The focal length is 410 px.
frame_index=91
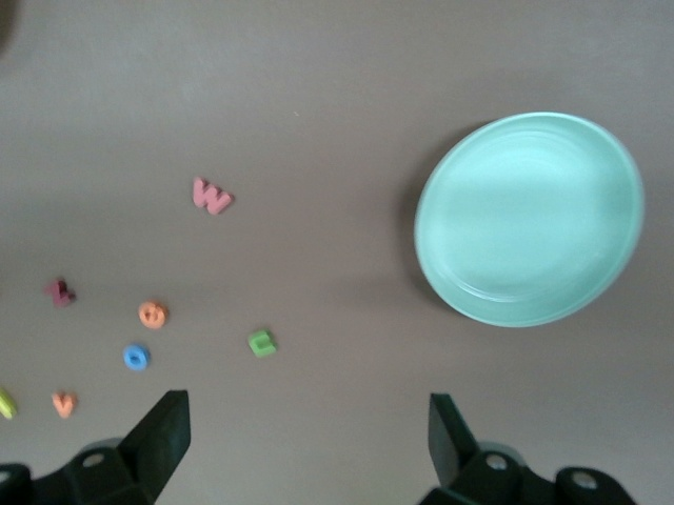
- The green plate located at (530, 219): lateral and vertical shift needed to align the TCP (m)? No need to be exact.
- 0.19 meters to the right, 0.07 meters up
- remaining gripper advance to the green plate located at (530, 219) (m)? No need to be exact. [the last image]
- about 0.23 meters
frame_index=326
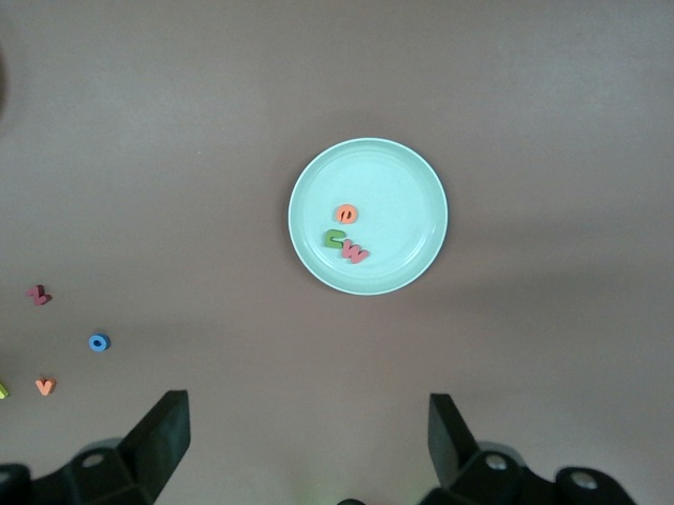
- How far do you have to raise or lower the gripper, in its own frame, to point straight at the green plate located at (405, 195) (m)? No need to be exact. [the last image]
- 0.09 meters up
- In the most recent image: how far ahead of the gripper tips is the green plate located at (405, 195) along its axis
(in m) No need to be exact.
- about 0.37 meters
